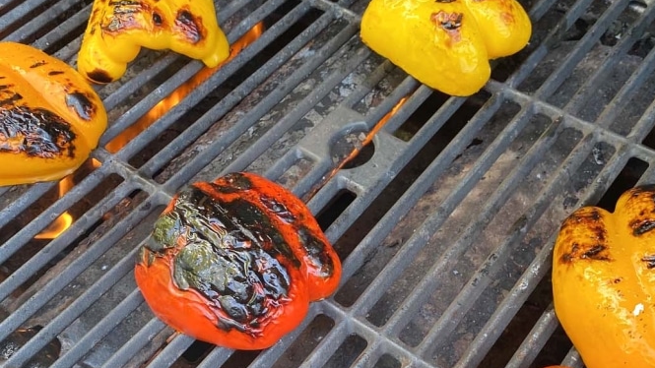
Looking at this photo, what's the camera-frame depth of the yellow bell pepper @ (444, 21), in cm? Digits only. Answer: 55.6
